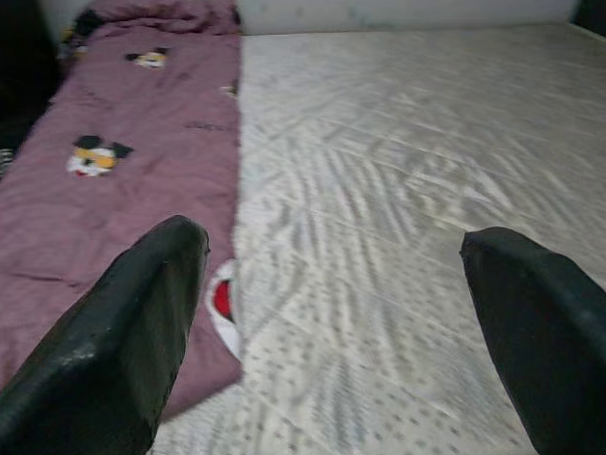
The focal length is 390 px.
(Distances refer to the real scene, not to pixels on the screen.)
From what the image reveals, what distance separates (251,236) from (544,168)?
58.3cm

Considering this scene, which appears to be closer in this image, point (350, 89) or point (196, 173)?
point (196, 173)

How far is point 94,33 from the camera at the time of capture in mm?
1167

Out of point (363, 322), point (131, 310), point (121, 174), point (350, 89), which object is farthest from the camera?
point (350, 89)

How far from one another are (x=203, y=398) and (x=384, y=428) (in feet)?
0.638

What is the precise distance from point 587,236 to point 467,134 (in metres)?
0.328

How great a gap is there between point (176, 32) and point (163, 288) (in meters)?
1.323

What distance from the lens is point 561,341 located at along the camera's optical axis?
0.066 metres

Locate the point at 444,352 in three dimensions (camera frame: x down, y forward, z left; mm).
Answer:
(150, 476, -170)

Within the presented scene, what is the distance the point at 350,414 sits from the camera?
0.423m

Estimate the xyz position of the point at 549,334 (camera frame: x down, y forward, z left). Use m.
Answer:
(0.019, 0.069, -0.043)

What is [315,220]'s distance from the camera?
64.7 cm

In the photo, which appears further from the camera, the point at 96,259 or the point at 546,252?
the point at 96,259

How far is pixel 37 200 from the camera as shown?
650mm

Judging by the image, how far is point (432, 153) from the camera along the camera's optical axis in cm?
79.4

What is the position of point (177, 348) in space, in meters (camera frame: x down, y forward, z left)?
(0.025, 0.083, 0.026)

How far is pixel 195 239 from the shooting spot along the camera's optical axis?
0.303 feet

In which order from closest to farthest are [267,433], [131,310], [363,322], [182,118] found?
[131,310]
[267,433]
[363,322]
[182,118]

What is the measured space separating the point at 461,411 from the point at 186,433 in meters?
0.290

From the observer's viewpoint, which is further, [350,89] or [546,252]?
[350,89]

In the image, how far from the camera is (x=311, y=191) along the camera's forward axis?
0.702 metres

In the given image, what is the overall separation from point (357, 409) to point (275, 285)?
194 mm

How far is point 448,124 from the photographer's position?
34.76 inches
